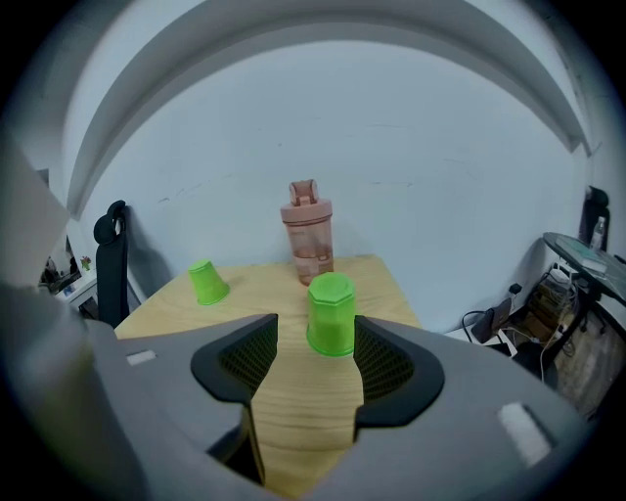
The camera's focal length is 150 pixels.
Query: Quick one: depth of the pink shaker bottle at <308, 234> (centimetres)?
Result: 22.3
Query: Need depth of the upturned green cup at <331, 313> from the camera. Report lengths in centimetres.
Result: 12.8
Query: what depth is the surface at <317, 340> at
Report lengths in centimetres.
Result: 14.7
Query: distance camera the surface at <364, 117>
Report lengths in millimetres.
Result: 266
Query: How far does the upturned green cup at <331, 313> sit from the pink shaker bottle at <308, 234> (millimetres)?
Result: 126
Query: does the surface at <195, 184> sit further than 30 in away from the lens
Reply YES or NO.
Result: NO.
